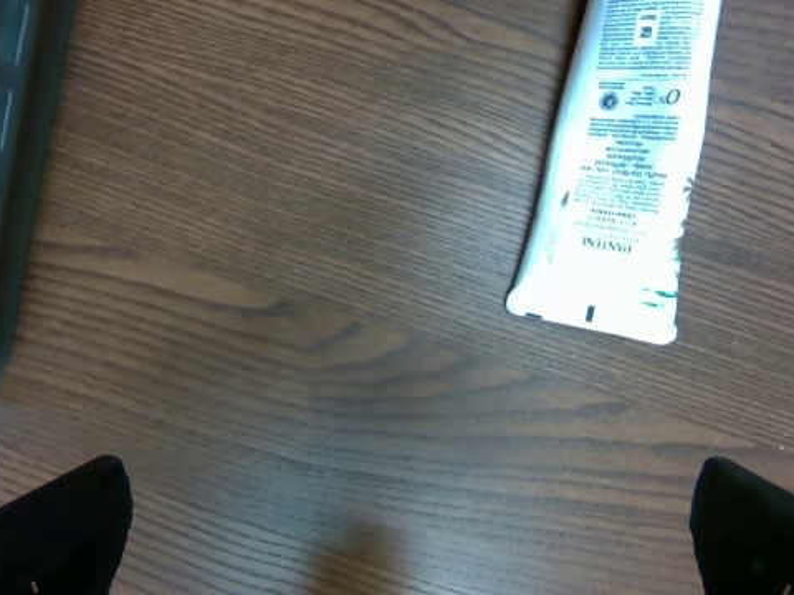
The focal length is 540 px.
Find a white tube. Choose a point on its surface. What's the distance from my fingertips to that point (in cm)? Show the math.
Where the fingertips would meet: pixel (397, 489), depth ~ 9.5 cm
White tube: pixel (596, 283), depth ~ 23.9 cm
Ahead = object depth - fingertip depth = 23.9 - 9.5 = 14.4 cm
Right of the fingertips ~ 8.7 cm
Down from the fingertips ~ -4.1 cm
Total distance = sqrt(ahead**2 + right**2 + down**2) = sqrt(14.4**2 + 8.7**2 + (-4.1)**2) = 17.3 cm
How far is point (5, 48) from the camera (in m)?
0.221
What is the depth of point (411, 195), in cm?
26.6
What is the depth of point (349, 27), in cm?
26.1
